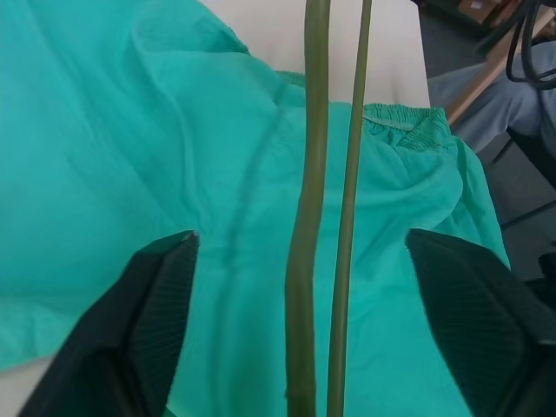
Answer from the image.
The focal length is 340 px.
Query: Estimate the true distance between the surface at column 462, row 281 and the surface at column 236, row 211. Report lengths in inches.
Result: 5.1 inches
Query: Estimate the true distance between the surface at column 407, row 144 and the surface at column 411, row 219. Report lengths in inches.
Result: 3.3 inches
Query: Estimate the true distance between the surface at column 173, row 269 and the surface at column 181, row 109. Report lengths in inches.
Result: 5.5 inches
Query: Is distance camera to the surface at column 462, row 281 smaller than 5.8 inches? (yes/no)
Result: yes
